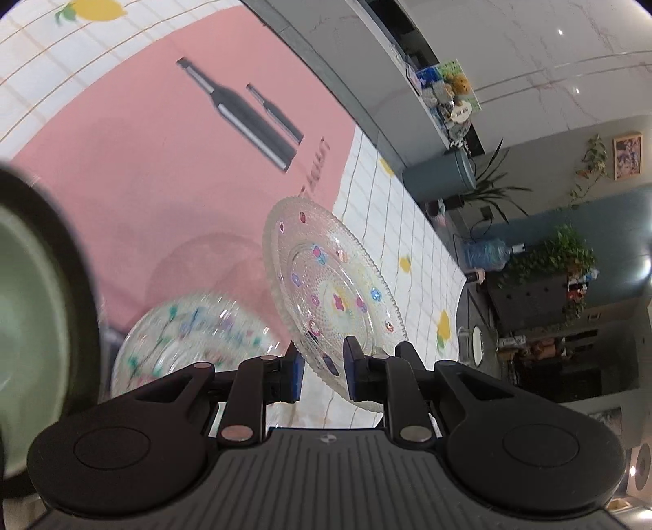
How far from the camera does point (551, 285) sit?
2.276 metres

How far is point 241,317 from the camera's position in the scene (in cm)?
21.7

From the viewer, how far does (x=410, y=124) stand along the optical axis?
1.497 meters

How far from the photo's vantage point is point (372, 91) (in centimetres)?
137.7

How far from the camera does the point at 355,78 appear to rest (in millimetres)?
1323

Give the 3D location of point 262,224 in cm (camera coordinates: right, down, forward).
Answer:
(-5.6, -4.2, 25.9)

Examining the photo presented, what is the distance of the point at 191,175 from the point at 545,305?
3.312 m

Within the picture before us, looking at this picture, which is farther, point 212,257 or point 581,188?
point 581,188

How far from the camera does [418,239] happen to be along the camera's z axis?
0.545 meters

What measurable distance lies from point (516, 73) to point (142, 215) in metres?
1.930

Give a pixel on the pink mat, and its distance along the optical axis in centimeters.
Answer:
(135, 163), 17.2 centimeters

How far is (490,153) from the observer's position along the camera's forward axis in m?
1.740

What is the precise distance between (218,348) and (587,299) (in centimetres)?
375.0

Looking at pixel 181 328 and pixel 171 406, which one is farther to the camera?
pixel 181 328

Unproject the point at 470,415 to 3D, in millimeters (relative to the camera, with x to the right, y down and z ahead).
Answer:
(35, 35, 63)

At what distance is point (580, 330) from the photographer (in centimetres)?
288.8

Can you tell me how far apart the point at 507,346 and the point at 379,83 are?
3.242m

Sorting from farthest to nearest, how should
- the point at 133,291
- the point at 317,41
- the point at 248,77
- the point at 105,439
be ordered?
1. the point at 317,41
2. the point at 248,77
3. the point at 133,291
4. the point at 105,439
